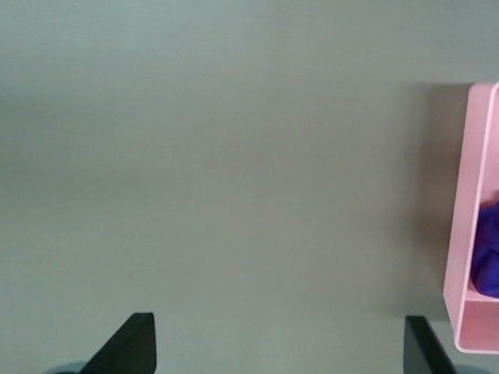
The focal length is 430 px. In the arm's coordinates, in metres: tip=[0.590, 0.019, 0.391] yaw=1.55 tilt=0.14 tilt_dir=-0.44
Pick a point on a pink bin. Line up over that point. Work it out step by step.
Pink bin: at (465, 224)
Going straight down, the gripper lands at: (317, 144)
Error right in the image ≈ 0.175 m
Error up in the image ≈ -0.085 m
Image right, in the arm's axes = (cos(yaw), sin(yaw)) = (cos(1.55), sin(1.55)) = (0.021, 1.000)
Image up, in the arm's axes = (-sin(yaw), cos(yaw)) = (-1.000, 0.021)
Move = error right × image right + error up × image up = 0.175 × (0.021, 1.000) + (-0.085) × (-1.000, 0.021) = (0.089, 0.173) m
New position = tip + move = (0.590, 0.019) + (0.089, 0.173) = (0.679, 0.192) m
Length of the move = √(0.089² + 0.173²) = 0.195 m
Lined up already (within 0.02 m)? 0.195 ≥ 0.02, so no
